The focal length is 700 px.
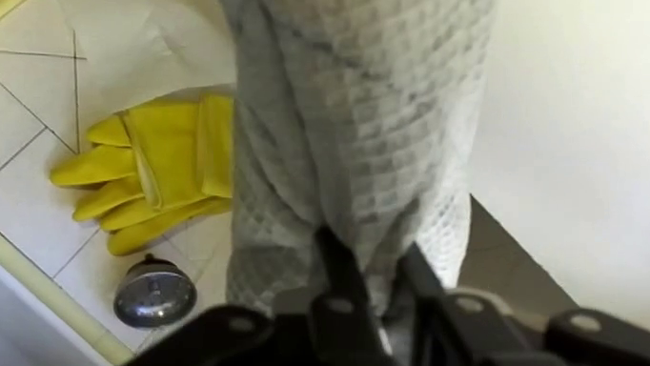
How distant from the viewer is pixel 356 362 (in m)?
0.10

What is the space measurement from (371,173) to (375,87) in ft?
0.06

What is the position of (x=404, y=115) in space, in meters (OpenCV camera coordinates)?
(0.016, -0.013, 0.144)

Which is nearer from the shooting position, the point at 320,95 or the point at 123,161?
the point at 320,95

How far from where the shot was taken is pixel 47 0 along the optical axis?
2.249 ft

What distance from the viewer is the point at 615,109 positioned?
0.37m

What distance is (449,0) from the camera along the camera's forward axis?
13.6cm

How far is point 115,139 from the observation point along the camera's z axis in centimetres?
65.9

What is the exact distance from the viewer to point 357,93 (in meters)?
0.14

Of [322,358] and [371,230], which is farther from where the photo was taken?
[371,230]

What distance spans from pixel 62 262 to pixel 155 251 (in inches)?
3.71

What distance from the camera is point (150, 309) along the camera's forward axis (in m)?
0.66

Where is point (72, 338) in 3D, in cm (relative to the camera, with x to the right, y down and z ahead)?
(-24.8, 15.4, 66.0)

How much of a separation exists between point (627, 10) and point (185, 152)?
46.3 cm

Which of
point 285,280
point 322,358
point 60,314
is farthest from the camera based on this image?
point 60,314

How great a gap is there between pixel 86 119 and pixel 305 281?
1.896 ft

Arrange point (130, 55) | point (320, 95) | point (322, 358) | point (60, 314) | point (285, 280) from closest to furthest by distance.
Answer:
point (322, 358) → point (320, 95) → point (285, 280) → point (60, 314) → point (130, 55)

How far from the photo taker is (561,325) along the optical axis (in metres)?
0.13

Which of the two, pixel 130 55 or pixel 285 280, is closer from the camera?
pixel 285 280

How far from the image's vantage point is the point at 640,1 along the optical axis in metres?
0.32

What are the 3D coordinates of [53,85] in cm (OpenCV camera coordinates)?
(-27.3, -9.9, 67.9)

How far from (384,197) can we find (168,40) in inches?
23.43

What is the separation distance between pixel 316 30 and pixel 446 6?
0.03 metres
